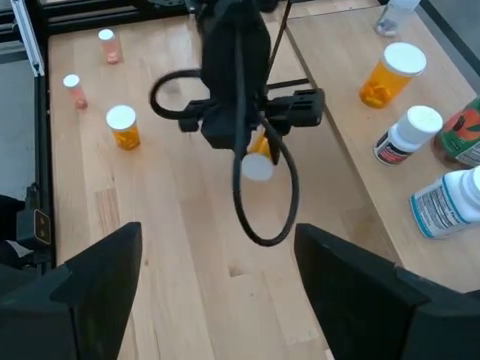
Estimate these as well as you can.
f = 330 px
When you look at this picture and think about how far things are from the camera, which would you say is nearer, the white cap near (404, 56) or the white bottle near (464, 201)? the white bottle
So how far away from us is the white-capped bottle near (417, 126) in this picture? 317 mm
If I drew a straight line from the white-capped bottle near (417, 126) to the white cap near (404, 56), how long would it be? 94 mm
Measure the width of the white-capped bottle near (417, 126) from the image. 34 mm
